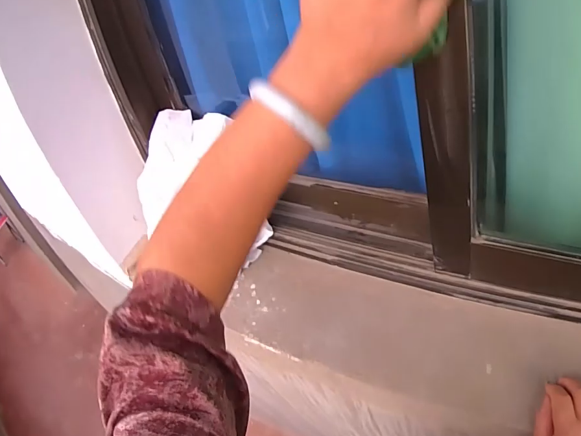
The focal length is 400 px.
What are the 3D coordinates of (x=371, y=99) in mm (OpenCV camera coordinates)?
(117, -179, 583)

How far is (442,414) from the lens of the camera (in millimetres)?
435

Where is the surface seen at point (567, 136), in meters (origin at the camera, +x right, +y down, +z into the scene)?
(0.365, -0.112, 0.438)

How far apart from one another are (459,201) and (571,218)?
0.28 metres

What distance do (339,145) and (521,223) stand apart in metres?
0.34

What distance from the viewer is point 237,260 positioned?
0.30 metres

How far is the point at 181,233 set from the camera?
27.9cm

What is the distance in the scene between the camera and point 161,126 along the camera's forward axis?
2.171ft

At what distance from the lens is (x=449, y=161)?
37.3 centimetres

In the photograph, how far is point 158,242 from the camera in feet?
0.93

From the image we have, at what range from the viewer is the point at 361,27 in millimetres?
239

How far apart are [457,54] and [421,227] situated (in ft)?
0.94

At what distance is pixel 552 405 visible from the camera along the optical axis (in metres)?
0.33

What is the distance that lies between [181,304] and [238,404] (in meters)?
0.09

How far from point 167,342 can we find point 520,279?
0.56m

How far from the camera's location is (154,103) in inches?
26.61

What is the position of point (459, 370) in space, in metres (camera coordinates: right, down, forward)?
(0.194, 0.189, 0.431)
